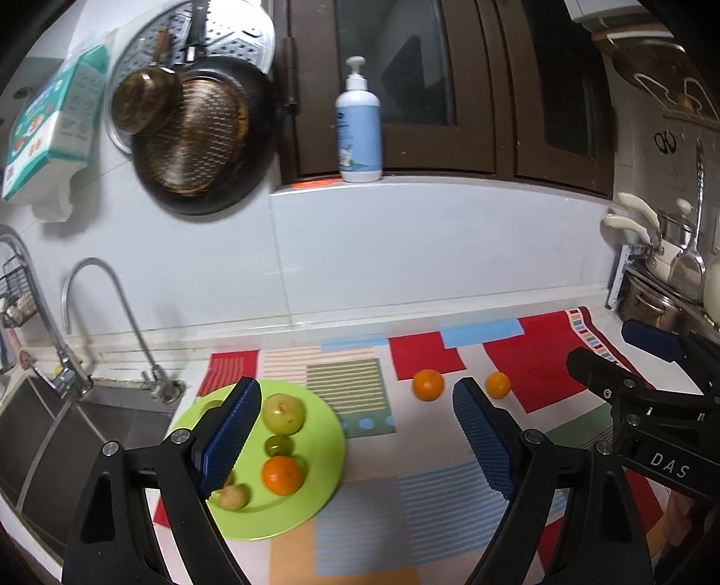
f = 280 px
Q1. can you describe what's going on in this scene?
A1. it's a kitchen counter covered with a colourful patchwork-style cloth, with a plate of fruit and a couple of loose orange fruits on it. there's a sink with taps on the left, pans hanging on the tiled wall, and pots and utensils on the right. black gripper parts show at the bottom and right side.

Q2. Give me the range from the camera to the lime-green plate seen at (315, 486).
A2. The depth is 222 mm.

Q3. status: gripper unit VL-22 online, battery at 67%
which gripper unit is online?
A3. VL-22

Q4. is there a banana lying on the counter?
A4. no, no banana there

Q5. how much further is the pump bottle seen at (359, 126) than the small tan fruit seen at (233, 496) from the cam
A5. Roughly 109 mm farther from the camera.

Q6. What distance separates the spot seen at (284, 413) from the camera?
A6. Around 272 mm.

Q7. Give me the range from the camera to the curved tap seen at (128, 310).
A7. Estimated at 285 mm.

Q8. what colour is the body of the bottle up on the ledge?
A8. it's light blue.

